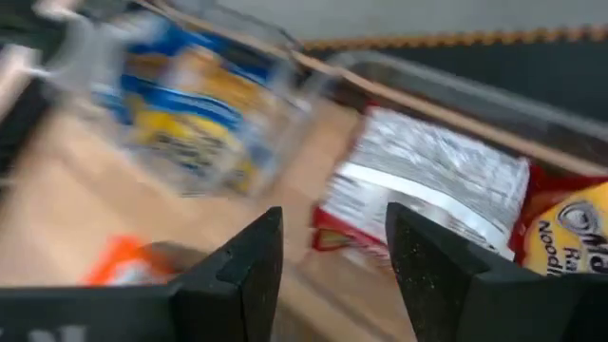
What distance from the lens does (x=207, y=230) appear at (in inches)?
12.51

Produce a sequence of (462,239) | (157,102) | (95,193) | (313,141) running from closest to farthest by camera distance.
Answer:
(462,239), (157,102), (313,141), (95,193)

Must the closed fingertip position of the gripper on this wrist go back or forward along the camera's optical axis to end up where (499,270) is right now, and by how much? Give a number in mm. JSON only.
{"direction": "back", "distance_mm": 47}

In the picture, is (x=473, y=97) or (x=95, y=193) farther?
(x=95, y=193)

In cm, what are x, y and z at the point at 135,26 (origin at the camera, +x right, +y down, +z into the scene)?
(-13.8, -11.8, 24.7)

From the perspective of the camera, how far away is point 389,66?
29.4 centimetres

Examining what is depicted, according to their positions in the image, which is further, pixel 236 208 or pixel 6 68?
pixel 6 68

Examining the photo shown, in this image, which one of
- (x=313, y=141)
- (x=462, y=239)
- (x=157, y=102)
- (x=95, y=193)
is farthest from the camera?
(x=95, y=193)

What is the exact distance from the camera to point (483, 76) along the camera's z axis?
0.274 metres

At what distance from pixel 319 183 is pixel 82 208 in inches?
12.30

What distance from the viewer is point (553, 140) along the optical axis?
23.8 centimetres

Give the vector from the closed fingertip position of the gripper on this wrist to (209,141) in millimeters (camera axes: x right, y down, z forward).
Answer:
(-94, -45, 159)

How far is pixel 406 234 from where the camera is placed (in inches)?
3.45

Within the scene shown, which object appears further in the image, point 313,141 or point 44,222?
point 44,222

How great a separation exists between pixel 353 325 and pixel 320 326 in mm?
28

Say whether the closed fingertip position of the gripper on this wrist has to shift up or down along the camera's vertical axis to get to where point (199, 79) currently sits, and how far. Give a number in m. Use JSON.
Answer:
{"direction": "up", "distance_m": 0.094}

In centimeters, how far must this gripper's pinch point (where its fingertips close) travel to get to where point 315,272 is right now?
17.6

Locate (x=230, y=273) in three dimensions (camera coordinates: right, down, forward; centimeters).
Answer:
(-1.5, 2.0, 6.2)

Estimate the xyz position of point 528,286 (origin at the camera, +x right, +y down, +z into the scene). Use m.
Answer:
(0.034, 0.018, 0.047)

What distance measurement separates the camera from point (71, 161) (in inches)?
16.31

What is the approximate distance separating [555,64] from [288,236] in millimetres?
276

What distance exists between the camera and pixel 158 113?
0.248 metres

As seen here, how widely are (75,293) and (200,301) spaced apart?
0.048 feet

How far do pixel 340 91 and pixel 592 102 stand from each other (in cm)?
20.5

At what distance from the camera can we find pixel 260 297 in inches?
2.90

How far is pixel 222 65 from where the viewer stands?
260mm

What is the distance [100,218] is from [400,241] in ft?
1.301
